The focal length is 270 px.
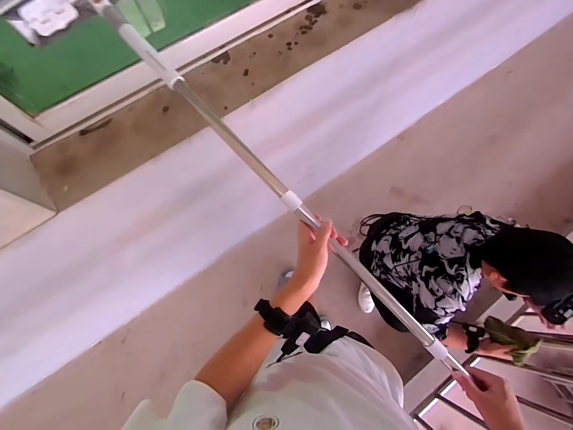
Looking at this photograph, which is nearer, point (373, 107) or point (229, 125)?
point (229, 125)

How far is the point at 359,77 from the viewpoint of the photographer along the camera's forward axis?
102.6cm

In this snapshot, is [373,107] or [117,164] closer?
[117,164]

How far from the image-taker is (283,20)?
82.8cm

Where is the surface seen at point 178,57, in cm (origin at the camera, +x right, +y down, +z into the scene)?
(-27.6, -40.4, 68.9)

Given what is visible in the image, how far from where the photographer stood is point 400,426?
0.31m

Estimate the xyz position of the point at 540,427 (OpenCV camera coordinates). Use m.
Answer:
(0.958, 0.802, 1.014)

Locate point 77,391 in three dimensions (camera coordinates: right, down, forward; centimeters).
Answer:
(-113.6, 95.8, 146.1)

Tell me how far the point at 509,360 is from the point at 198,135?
53.20 inches

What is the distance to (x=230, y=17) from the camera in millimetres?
738

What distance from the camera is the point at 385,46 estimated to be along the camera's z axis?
960 mm

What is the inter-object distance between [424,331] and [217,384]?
35.3cm

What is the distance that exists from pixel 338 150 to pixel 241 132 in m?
0.76

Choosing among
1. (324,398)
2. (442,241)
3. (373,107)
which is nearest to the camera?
(324,398)

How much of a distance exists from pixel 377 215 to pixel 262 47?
0.79m

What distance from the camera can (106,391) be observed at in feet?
4.93

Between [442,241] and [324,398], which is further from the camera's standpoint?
[442,241]

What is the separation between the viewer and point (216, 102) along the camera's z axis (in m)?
0.73

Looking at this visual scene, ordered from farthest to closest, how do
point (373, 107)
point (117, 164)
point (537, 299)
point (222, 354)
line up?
point (373, 107)
point (537, 299)
point (117, 164)
point (222, 354)

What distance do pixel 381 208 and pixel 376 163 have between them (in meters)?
0.27

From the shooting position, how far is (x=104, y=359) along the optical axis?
4.898 feet

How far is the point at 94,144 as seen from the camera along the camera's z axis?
27.50 inches

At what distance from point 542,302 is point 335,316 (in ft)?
2.98
